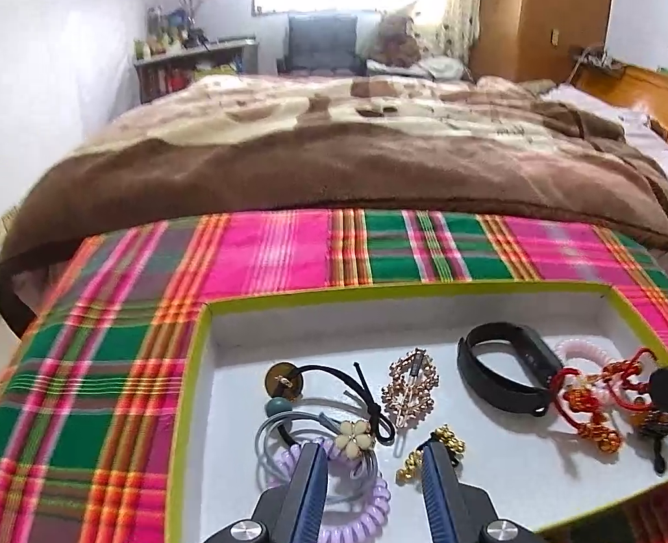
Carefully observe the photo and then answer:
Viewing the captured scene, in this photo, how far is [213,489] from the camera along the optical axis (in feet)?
0.516

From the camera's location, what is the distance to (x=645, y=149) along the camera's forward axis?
104.0cm

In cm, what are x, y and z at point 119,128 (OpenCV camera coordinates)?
(-52.7, -37.4, 83.9)

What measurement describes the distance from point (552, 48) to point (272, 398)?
7.752 feet

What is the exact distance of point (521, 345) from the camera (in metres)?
0.217

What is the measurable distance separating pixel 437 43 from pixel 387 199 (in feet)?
7.784

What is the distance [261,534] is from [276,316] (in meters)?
0.164

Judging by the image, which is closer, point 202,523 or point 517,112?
point 202,523

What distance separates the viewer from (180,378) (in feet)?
0.708

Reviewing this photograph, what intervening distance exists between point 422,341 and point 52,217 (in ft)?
2.309

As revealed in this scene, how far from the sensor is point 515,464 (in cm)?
16.2

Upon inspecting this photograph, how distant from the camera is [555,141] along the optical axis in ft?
3.163

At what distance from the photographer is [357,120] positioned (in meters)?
0.850

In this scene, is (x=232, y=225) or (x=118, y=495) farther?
(x=232, y=225)

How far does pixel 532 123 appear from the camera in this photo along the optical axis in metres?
1.079

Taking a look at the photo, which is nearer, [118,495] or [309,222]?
[118,495]

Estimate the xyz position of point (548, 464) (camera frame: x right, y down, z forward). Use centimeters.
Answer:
(10.6, 9.2, 16.0)

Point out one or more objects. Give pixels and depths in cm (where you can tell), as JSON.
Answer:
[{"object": "rose-gold clip", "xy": [412, 386], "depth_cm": 20.3}, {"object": "purple coil band", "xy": [356, 530]}, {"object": "cream flower", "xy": [354, 434], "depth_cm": 15.9}, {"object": "plaid cloth", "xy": [90, 416], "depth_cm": 19.1}, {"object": "brown blanket", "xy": [350, 156], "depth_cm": 71.1}, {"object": "black wristband", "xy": [503, 367]}]
